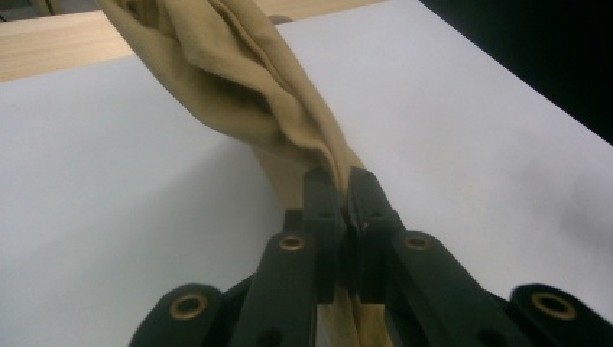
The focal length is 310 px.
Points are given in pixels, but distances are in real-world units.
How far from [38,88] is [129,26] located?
0.668ft

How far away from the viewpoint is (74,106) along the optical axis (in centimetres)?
23.0

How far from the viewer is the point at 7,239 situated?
0.17m

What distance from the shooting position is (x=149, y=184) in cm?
21.4

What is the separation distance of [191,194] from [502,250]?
258 millimetres

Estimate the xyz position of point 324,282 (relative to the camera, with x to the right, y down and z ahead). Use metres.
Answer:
(0.004, 0.028, 0.080)

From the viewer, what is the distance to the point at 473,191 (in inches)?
11.65

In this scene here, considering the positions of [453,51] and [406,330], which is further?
[453,51]

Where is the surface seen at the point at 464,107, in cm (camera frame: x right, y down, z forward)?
(18.6, -7.8, 36.9)

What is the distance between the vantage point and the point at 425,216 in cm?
26.4

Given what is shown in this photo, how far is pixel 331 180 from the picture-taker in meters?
0.10

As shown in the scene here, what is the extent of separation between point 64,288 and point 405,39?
17.18 inches

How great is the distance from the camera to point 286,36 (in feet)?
1.14

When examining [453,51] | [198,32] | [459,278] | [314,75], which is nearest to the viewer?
[459,278]

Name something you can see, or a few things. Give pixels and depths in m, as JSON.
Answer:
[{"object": "tan cloth", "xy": [289, 123], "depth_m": 0.100}]

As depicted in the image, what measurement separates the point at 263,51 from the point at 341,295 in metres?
0.08

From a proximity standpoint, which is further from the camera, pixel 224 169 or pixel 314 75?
pixel 314 75

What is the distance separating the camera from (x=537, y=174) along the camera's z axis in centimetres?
33.7
